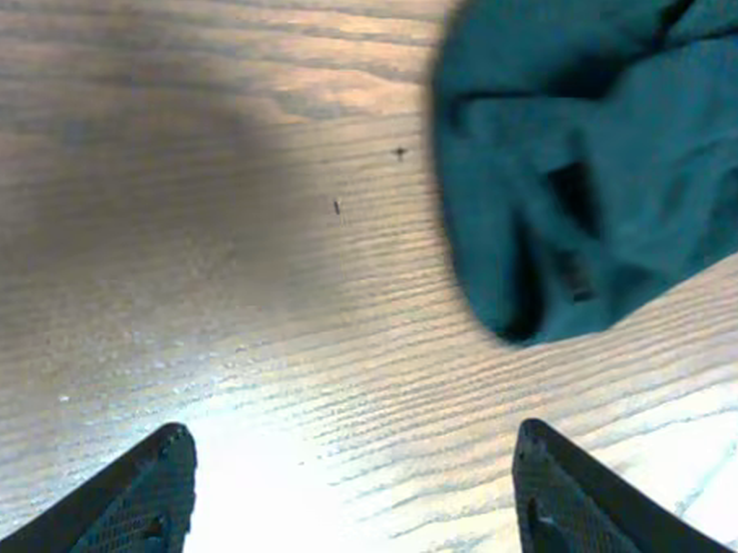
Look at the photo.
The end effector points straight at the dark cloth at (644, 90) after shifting 6.1 inches to the right and 1.3 inches up.
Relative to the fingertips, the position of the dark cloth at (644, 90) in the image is higher.
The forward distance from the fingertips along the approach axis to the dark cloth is 8.2 inches.
